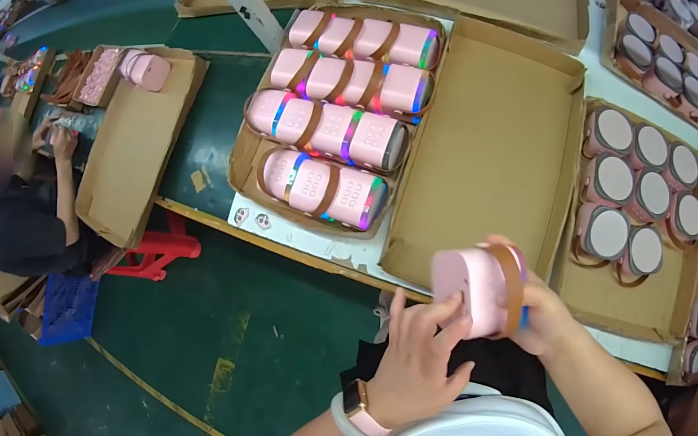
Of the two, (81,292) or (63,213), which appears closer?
(63,213)

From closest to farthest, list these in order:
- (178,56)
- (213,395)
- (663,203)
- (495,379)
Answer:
(495,379) → (663,203) → (178,56) → (213,395)

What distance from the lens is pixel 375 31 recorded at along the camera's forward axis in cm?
57.2

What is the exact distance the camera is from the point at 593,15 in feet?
1.84

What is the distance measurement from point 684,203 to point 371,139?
0.64 m

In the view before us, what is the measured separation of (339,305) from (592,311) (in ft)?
3.35

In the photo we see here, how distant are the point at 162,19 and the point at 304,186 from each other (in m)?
0.80

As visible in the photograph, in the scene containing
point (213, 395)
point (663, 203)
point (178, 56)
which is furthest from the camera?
point (213, 395)

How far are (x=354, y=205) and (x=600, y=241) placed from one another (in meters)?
0.42

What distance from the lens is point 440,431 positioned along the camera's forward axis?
0.981 feet

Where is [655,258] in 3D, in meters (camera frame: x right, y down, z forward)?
(0.547, 0.056, 0.437)

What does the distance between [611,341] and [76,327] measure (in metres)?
2.30

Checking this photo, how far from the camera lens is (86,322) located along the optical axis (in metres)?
1.52

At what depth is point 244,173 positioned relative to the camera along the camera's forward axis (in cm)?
67.2

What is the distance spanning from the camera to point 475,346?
46.9 cm

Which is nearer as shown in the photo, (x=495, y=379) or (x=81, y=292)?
(x=495, y=379)

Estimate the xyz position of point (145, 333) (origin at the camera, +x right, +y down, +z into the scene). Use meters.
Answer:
(-1.067, 0.572, 1.509)

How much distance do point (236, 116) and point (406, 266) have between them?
505 millimetres

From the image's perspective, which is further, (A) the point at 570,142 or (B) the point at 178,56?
(B) the point at 178,56

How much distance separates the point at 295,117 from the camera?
581 millimetres

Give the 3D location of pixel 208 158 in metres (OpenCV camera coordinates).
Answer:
(-0.321, -0.140, 0.742)

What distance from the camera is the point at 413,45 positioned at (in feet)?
1.82

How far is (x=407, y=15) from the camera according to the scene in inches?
23.58
